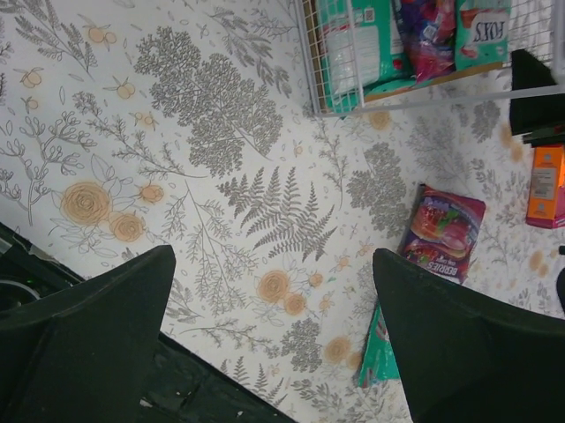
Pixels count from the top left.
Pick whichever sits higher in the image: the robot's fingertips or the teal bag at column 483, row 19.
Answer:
the teal bag at column 483, row 19
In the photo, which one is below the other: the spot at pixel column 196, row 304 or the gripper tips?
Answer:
the spot at pixel column 196, row 304
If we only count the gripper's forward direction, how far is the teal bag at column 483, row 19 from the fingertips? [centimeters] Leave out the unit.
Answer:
33.7
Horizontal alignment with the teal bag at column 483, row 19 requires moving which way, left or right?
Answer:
right
